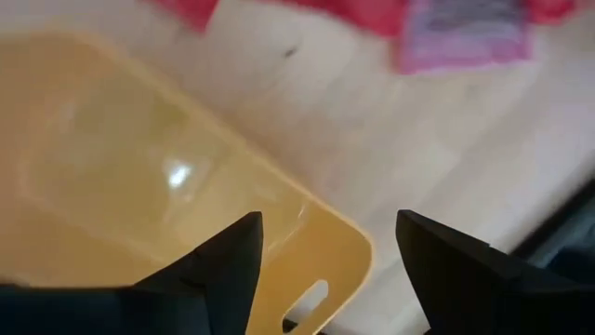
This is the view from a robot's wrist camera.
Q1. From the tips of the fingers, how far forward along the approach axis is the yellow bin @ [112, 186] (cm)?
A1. around 8.6 cm

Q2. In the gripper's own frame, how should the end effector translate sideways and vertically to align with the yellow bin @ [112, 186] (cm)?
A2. 13.5 cm to the left; 2.4 cm down

